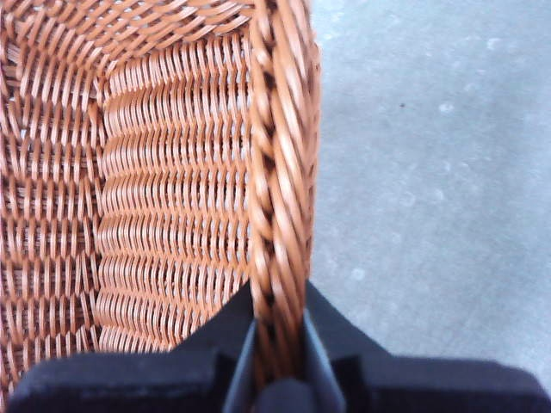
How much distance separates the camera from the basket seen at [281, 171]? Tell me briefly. 9.0 cm from the camera.
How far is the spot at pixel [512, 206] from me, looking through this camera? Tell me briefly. The depth is 33.6 cm.
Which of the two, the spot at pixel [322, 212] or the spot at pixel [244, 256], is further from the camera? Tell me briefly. the spot at pixel [322, 212]
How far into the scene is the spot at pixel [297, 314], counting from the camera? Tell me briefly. 9.0 cm from the camera.
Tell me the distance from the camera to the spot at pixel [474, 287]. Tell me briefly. Looks like 32.3 cm.
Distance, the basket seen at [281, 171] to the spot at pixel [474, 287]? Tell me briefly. 29.3 cm
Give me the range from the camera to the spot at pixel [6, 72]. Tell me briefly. Its depth is about 20.2 cm.
